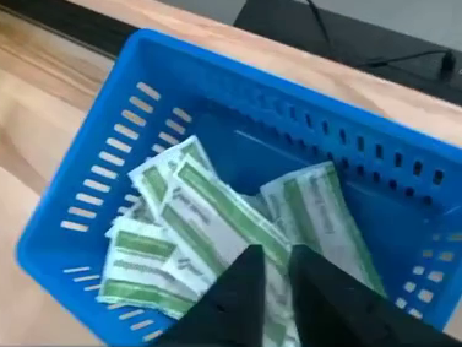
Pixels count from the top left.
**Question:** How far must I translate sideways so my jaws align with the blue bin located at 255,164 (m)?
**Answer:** left 0.005 metres

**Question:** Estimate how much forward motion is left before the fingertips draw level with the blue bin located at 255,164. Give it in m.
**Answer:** 0.092 metres

